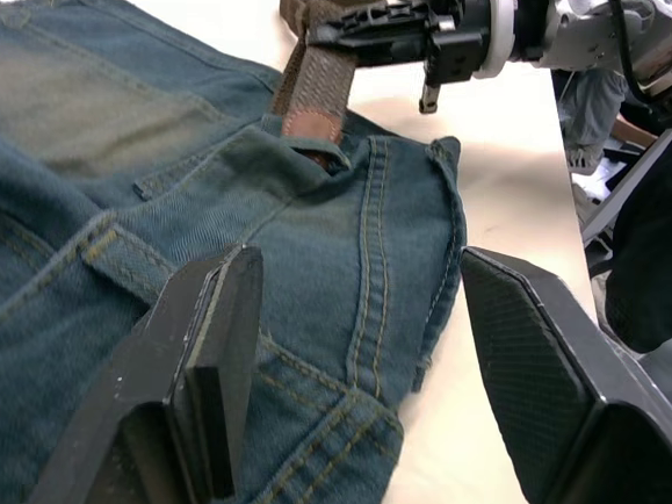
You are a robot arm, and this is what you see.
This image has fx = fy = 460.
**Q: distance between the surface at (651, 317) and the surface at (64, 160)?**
~982 mm

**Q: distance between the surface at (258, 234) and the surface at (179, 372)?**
~152 mm

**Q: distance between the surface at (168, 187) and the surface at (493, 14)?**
~198 mm

